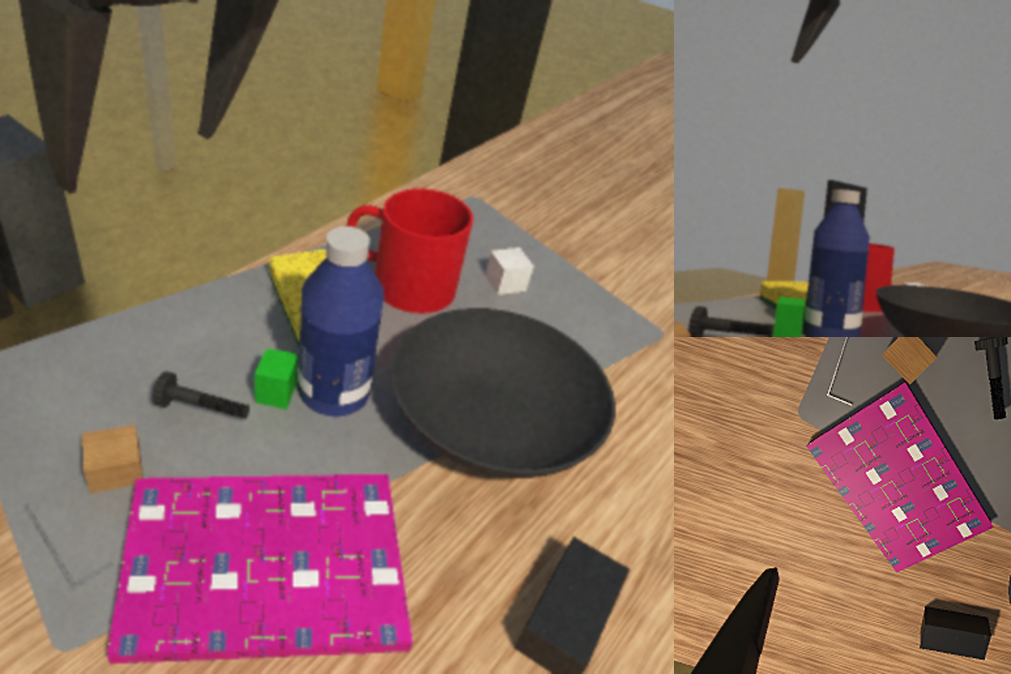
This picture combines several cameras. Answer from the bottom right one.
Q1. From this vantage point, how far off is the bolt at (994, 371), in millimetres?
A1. 329 millimetres

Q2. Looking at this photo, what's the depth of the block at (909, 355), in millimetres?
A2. 333 millimetres

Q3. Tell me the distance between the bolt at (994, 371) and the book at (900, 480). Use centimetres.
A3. 14.3 centimetres

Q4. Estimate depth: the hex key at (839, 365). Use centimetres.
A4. 37.5 centimetres

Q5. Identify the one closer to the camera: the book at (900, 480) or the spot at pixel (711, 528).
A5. the book at (900, 480)

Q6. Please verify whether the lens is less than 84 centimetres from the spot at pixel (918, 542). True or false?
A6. true

